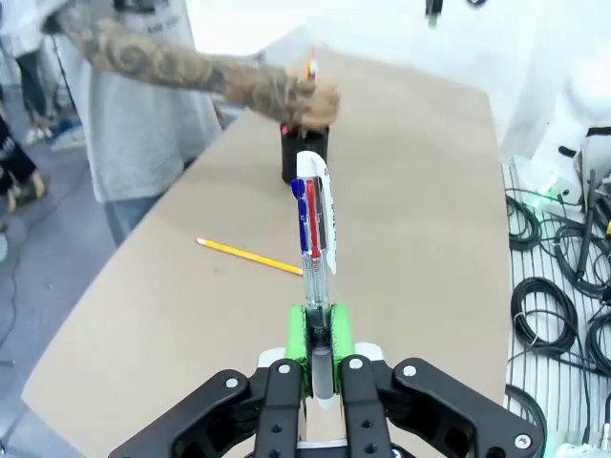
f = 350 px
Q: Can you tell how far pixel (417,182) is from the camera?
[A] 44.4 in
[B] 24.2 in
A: B
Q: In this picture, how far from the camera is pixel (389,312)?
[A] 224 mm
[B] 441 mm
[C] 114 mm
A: B
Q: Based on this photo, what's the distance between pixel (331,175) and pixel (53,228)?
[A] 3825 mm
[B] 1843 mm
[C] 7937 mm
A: B
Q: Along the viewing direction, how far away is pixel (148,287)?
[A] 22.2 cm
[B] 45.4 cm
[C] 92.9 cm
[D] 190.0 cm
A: B
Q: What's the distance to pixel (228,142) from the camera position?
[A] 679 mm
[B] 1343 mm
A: A
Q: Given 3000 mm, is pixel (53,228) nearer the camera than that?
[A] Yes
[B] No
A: A
